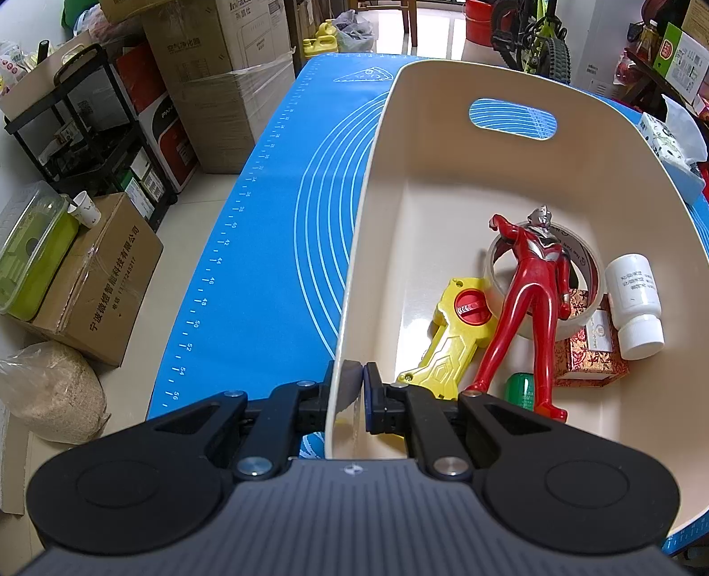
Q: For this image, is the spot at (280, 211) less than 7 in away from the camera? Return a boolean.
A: false
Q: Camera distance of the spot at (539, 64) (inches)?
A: ~22.9 in
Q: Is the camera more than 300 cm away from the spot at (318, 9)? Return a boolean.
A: false
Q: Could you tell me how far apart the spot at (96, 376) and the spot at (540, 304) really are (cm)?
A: ~94.0 cm
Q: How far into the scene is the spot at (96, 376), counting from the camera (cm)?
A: ~65.3 cm
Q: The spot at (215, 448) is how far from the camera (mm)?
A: ~63 mm
